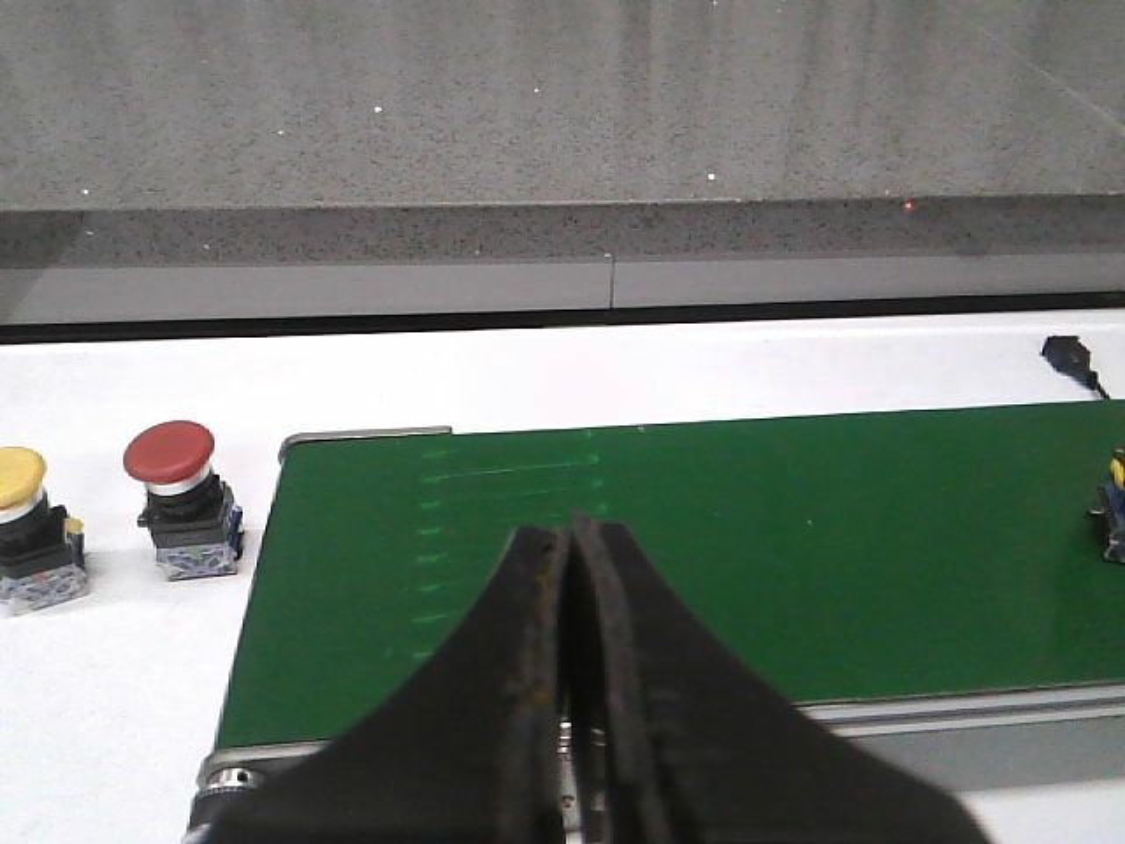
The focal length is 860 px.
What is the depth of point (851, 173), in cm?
56.5
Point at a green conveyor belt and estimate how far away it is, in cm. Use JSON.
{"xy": [876, 554], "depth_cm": 35.0}
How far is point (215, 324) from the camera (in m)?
0.587
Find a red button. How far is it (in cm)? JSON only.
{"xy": [166, 452], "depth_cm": 38.9}
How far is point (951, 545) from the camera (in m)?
0.354
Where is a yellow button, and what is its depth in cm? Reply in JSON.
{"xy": [21, 465], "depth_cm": 38.3}
